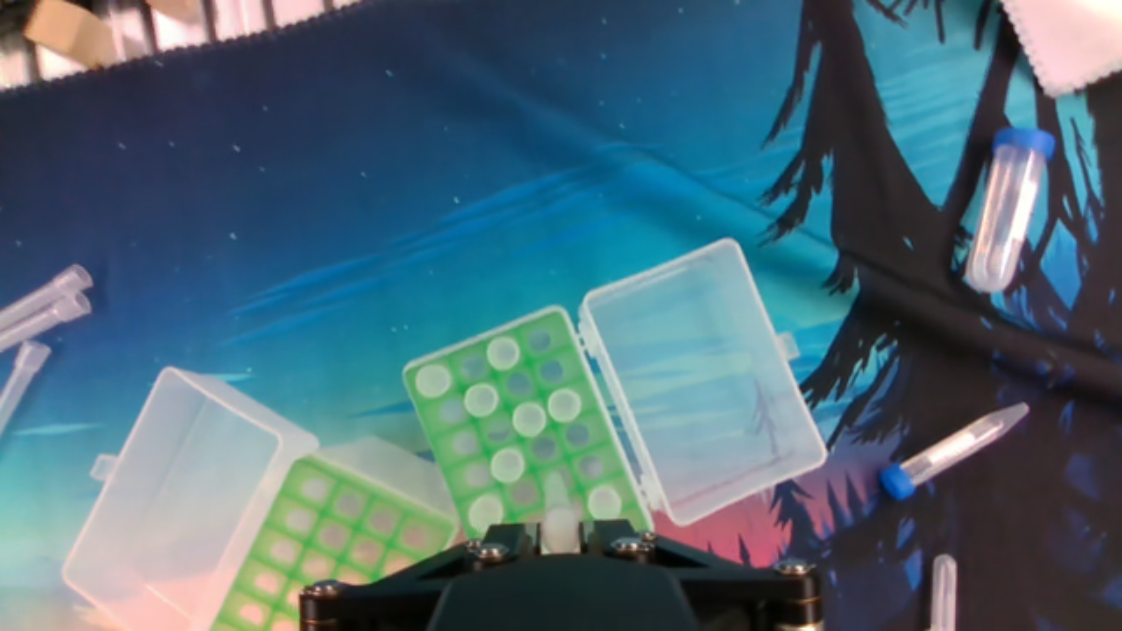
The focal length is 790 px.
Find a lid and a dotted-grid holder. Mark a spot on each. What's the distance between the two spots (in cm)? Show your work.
Lid: pixel (684, 344), depth ≈ 52.0 cm
Dotted-grid holder: pixel (516, 421), depth ≈ 37.8 cm
Offset in the image plane ≈ 10.7 cm
Depth offset = 52.0 − 37.8 = 14.2 cm
Total distance = √(offset in the image plane² + depth offset²) = √(10.7² + 14.2²) = 17.8 cm
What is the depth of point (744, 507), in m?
0.52
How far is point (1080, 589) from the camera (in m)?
0.52
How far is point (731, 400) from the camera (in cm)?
51.9
